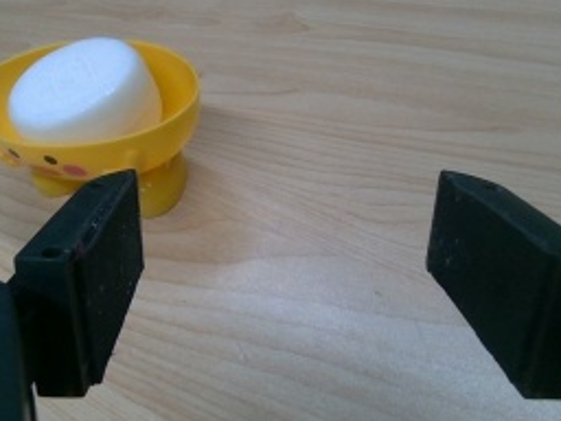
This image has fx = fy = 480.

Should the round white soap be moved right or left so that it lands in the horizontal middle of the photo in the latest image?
Right
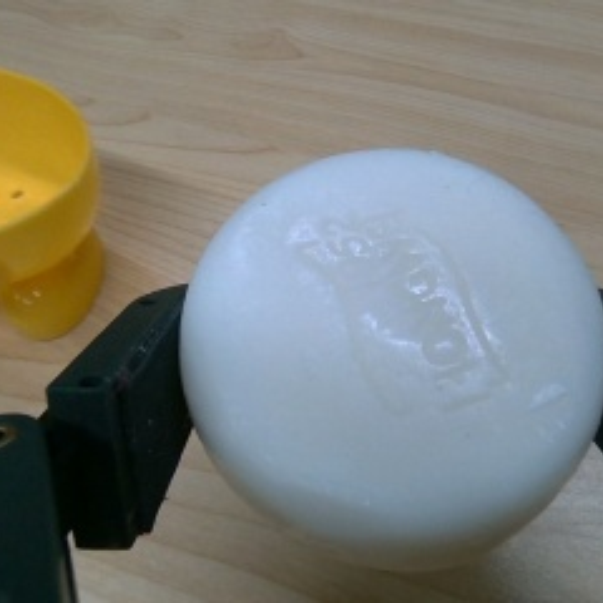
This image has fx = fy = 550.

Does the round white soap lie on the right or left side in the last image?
Right
